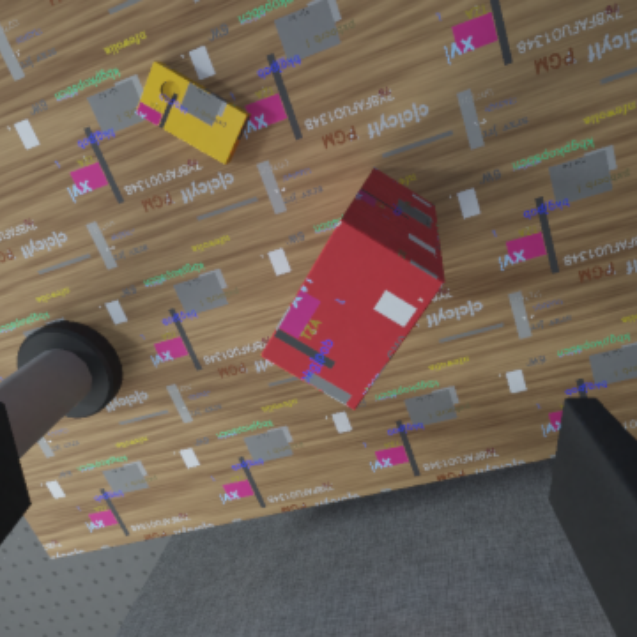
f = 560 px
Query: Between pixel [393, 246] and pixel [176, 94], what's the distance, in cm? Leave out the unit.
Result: 25.2
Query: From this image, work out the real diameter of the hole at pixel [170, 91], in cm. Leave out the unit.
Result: 1.5
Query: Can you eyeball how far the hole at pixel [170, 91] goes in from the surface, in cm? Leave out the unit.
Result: 0.4
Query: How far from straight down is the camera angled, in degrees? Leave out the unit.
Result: 24
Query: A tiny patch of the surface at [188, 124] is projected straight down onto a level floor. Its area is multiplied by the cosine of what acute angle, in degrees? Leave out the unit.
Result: 0
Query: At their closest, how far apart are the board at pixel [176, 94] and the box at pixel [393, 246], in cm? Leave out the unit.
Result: 9.6
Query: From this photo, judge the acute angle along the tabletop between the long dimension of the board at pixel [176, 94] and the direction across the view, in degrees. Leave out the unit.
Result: 28
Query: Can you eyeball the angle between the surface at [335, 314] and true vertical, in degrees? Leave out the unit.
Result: 90
